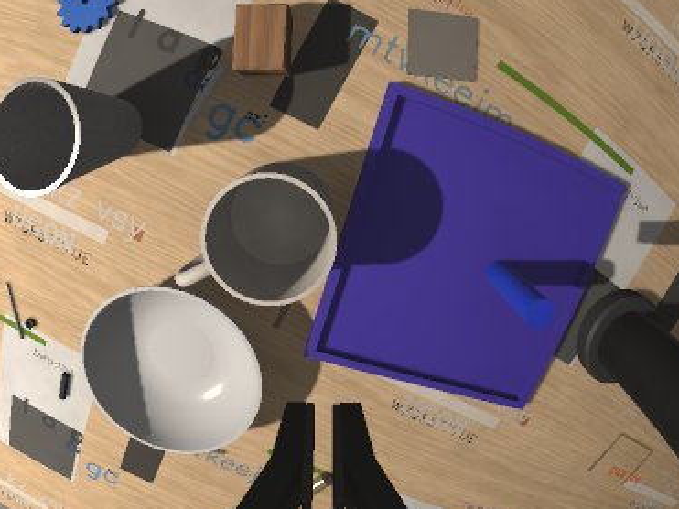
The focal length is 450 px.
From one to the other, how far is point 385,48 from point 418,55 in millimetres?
24

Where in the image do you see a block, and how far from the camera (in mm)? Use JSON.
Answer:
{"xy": [262, 41], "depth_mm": 260}

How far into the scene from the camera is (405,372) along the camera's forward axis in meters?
0.364

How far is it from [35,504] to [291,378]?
1.344ft

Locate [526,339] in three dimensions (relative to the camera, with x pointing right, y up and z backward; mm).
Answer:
(163, -70, -365)

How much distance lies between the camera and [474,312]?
357 millimetres

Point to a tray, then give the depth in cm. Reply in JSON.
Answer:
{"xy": [443, 242], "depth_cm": 34.0}

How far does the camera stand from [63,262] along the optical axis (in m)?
0.338

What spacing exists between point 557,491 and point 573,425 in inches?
3.88

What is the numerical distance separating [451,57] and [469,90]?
0.028 meters

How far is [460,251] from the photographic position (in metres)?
0.342

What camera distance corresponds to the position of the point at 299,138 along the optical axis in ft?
1.047

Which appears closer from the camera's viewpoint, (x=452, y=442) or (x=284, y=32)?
(x=284, y=32)

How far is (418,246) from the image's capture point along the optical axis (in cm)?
34.0

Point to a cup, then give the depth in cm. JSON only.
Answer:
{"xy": [48, 134], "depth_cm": 25.7}

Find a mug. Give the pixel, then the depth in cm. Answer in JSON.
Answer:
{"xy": [268, 237], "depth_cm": 33.5}

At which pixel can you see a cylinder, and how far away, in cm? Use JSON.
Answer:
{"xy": [520, 295], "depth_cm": 28.3}

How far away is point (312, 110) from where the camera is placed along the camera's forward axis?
1.030 ft

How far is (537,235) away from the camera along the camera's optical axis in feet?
1.114

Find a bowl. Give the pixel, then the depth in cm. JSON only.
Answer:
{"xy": [171, 368], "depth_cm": 36.4}

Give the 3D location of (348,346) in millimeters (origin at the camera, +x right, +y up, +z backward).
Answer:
(8, -75, -362)
